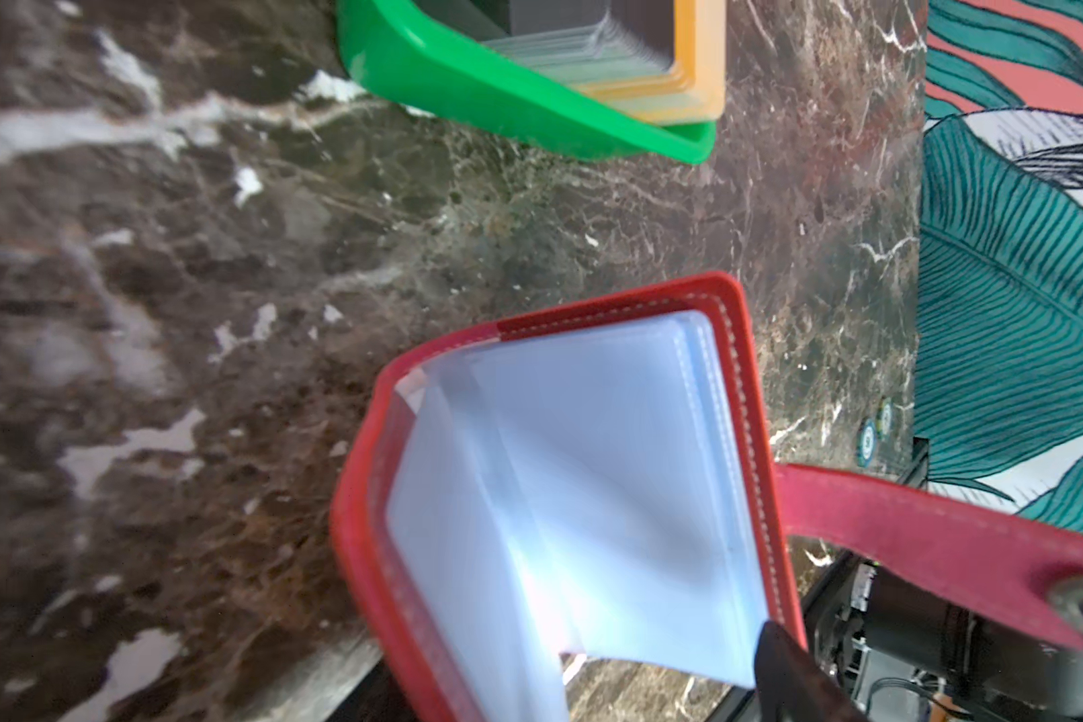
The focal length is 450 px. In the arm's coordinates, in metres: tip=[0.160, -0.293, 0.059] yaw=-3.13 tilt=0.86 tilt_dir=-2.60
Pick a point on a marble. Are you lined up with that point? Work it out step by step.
Marble: at (224, 228)
Spot straight below the gripper: (464, 574)
Gap right in the picture ≈ -0.049 m
Gap up in the picture ≈ 0.081 m
Picture right, in the arm's axes = (cos(yaw), sin(yaw)) = (cos(-3.13), sin(-3.13)) = (-1.000, -0.012)
Picture up, in the arm's axes = (-sin(yaw), cos(yaw)) = (0.012, -1.000)
Move = gap right × picture right + gap up × picture up = -0.049 × (-1.000, -0.012) + 0.081 × (0.012, -1.000) = (0.050, -0.080) m
Target = tip + move = (0.160, -0.293) + (0.050, -0.080) = (0.210, -0.373) m
Distance to move = √(0.050² + (-0.080)²) = 0.094 m
Lined up (within 0.02 m)? 0.094 ≥ 0.02, so no
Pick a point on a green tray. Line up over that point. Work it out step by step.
Green tray: at (412, 48)
Spot straight below the gripper: (464, 574)
Gap right in the picture ≈ -0.030 m
Gap up in the picture ≈ 0.102 m
Picture right, in the arm's axes = (cos(yaw), sin(yaw)) = (cos(-3.13), sin(-3.13)) = (-1.000, -0.012)
Picture up, in the arm's axes = (-sin(yaw), cos(yaw)) = (0.012, -1.000)
Move = gap right × picture right + gap up × picture up = -0.030 × (-1.000, -0.012) + 0.102 × (0.012, -1.000) = (0.031, -0.102) m
Target = tip + move = (0.160, -0.293) + (0.031, -0.102) = (0.191, -0.395) m
Distance to move = √(0.031² + (-0.102)²) = 0.107 m
Lined up to begin with (within 0.02 m)? 0.107 ≥ 0.02, so no
